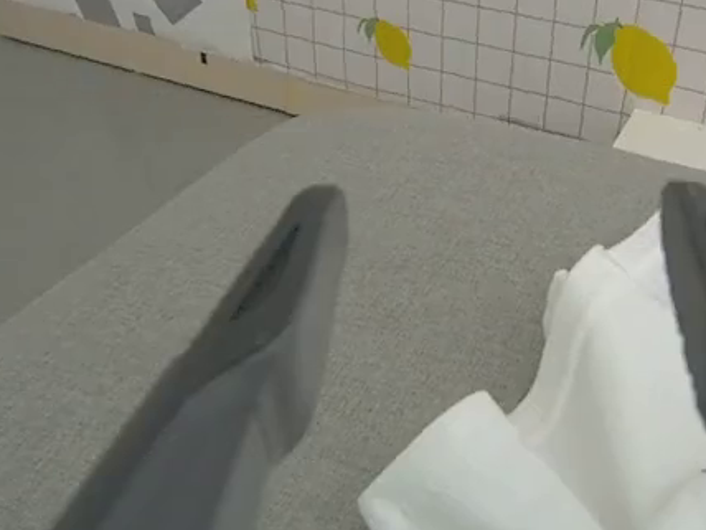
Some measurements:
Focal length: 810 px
What's the camera's distance to the point at [492, 382], in mm? 306
Who is nearer to the camera, the point at [9, 392] or the point at [211, 410]? point at [211, 410]
What's the range from the camera to the point at [9, 225], in mm? 1072
